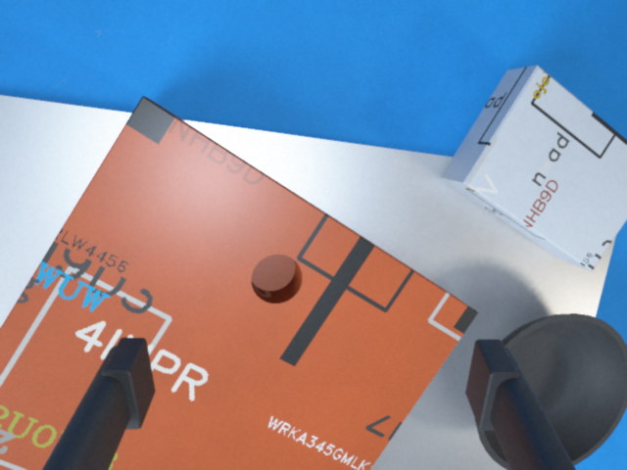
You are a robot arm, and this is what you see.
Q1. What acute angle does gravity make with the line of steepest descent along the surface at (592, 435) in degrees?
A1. 24

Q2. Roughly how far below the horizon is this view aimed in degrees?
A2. 72

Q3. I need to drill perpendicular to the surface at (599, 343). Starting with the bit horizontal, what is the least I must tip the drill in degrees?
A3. 33

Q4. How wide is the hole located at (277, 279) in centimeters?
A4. 2.0

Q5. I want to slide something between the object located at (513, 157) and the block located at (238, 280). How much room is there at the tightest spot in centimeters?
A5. 4.0

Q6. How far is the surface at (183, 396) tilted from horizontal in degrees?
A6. 0

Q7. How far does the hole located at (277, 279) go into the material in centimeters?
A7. 1.5

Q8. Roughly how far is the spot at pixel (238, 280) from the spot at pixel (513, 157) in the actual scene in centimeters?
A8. 12.1

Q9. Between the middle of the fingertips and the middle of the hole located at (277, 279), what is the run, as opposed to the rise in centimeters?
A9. 1.5

